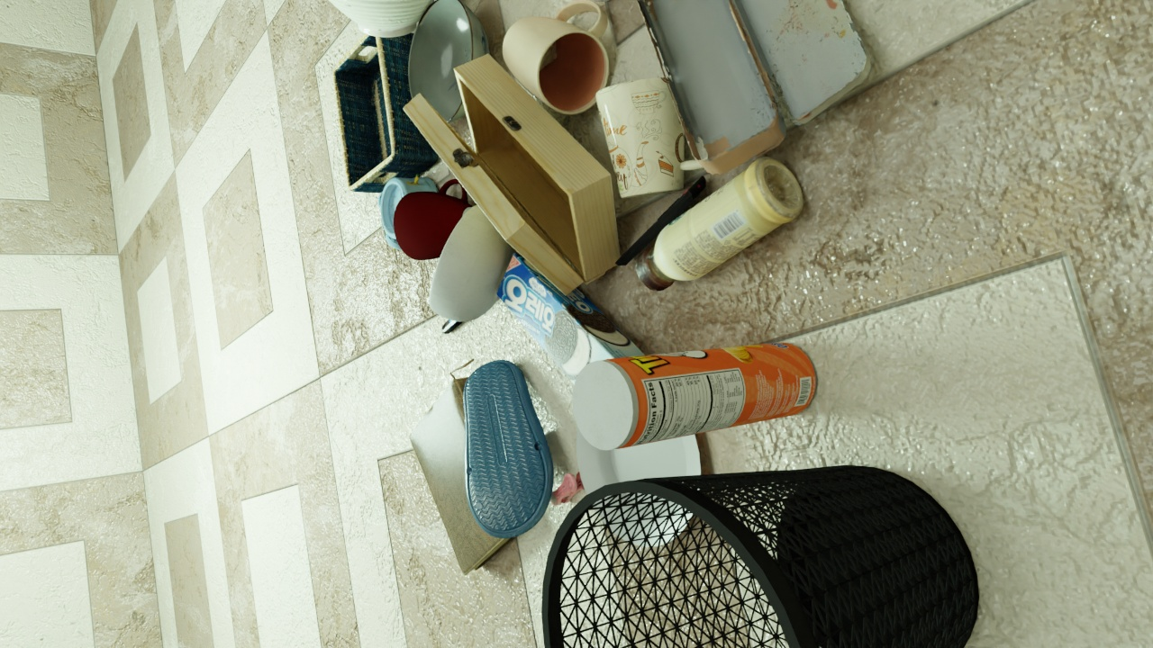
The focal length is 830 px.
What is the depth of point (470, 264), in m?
0.910
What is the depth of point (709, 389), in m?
0.598
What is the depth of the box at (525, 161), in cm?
85.6
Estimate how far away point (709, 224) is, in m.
0.687
